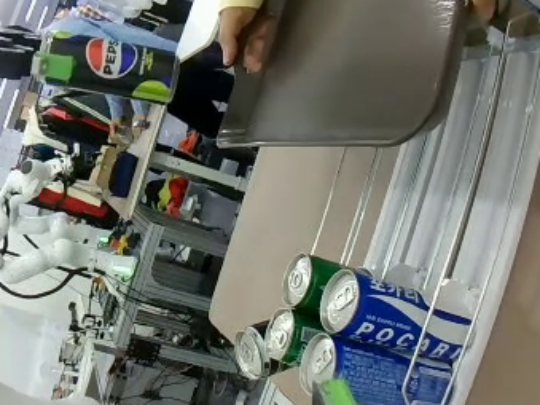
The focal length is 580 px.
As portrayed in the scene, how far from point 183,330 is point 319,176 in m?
2.576

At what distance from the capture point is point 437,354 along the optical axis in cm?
55.4

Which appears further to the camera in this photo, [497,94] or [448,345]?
[497,94]

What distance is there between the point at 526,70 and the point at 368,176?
0.326 m

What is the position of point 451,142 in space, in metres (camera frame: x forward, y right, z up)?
(0.742, 0.240, 0.080)

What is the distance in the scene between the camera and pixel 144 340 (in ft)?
11.006

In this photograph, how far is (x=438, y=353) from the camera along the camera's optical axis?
0.554m

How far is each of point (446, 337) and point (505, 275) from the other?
0.099m

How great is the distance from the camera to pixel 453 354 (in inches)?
22.04

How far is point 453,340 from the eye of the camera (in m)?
0.557

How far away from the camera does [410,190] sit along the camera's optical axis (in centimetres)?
78.6

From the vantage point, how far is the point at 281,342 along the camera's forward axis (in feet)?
1.955

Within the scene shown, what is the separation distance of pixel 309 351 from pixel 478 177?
0.301 metres

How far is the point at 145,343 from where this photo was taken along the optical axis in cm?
335.8

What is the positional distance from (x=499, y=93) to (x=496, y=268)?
0.743ft

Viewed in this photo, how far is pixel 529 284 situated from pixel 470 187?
0.140 m

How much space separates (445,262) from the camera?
0.648 m

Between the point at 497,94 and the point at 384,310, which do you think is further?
the point at 497,94

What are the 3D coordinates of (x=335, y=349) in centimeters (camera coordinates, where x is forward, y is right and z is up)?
(52.3, 6.2, -13.4)

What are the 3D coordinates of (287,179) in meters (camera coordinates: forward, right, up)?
(1.238, 0.038, 0.050)
